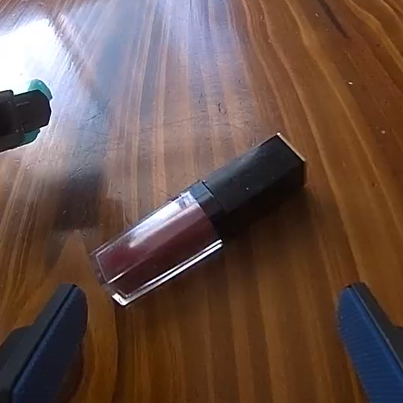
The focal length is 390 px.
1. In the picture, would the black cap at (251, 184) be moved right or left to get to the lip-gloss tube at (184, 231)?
Left
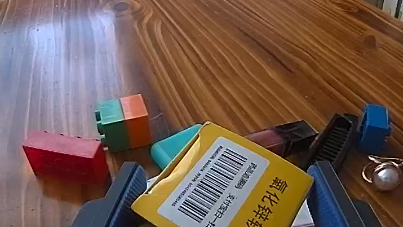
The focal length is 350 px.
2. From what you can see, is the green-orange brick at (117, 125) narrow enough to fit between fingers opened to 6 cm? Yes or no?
Yes
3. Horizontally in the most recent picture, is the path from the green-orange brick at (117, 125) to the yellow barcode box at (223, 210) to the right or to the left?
Right
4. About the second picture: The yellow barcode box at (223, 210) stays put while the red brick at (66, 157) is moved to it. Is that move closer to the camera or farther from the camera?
Closer
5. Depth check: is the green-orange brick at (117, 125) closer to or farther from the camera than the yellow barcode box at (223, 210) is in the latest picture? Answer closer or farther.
Farther
